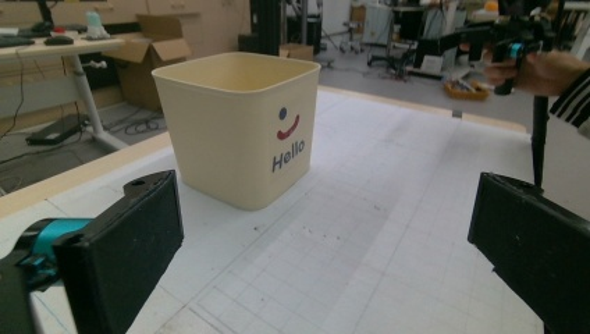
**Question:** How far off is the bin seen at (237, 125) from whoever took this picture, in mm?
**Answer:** 296 mm

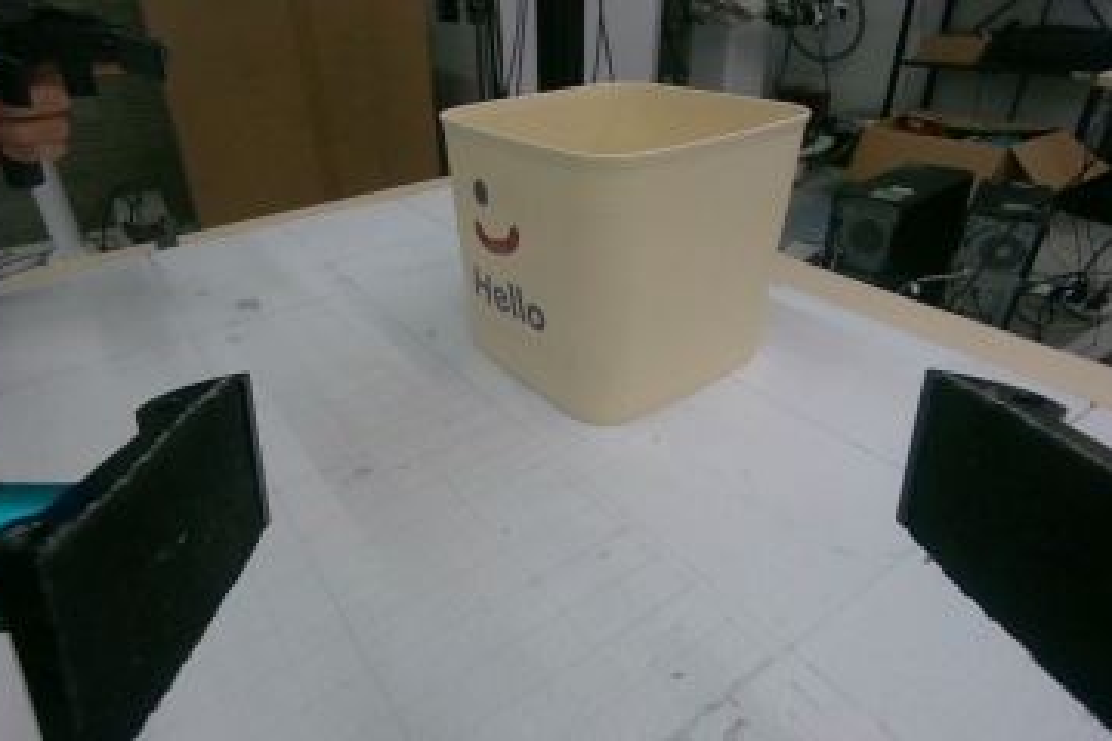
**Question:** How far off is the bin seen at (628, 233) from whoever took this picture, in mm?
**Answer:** 301 mm

